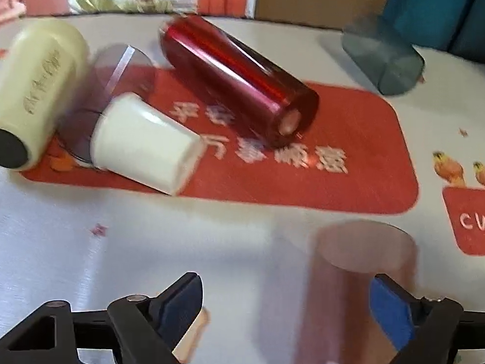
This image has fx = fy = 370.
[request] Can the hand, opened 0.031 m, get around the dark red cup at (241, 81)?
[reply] No
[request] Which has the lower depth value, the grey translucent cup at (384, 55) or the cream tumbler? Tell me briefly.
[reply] The cream tumbler, by the look of it.
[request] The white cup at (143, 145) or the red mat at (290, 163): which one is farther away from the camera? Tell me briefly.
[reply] the red mat
